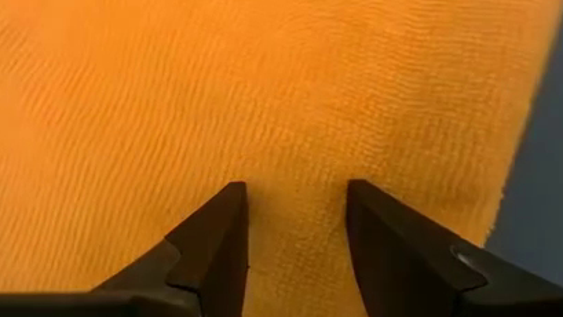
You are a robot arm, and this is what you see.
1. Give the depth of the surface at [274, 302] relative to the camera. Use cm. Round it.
12
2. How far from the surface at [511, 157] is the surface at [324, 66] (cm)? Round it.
5
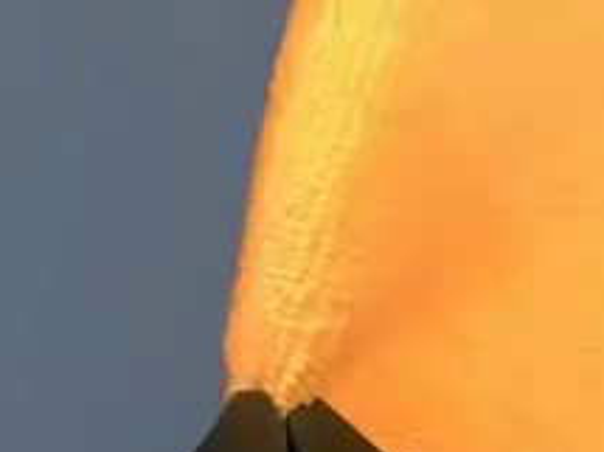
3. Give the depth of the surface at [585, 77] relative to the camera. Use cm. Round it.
22
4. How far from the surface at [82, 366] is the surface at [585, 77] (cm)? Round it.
15
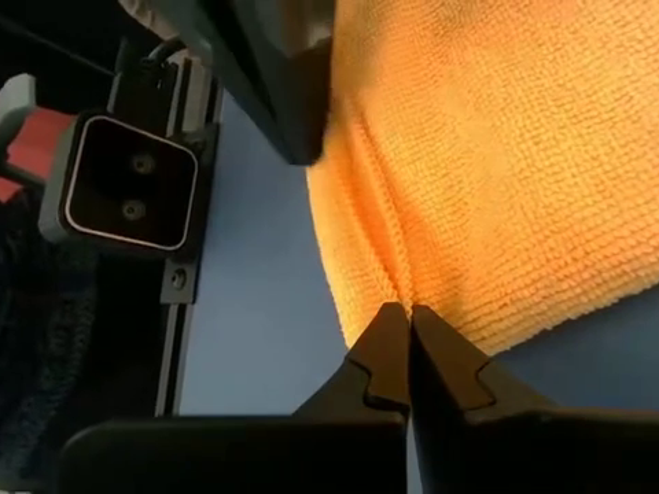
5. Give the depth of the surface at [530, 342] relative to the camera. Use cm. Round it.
10
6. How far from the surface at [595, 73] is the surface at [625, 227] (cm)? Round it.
4
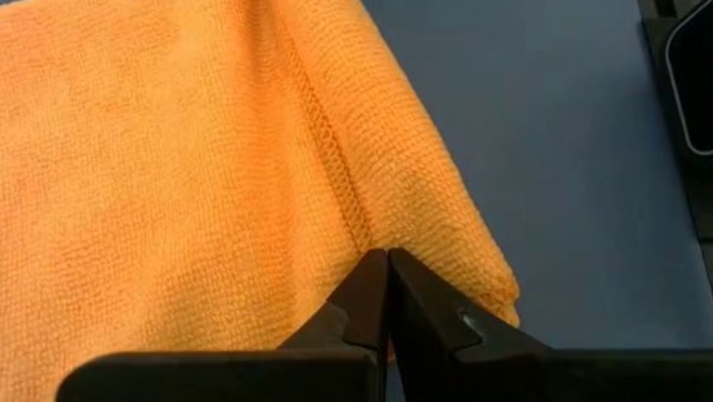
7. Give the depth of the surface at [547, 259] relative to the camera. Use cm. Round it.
14
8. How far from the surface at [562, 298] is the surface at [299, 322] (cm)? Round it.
9
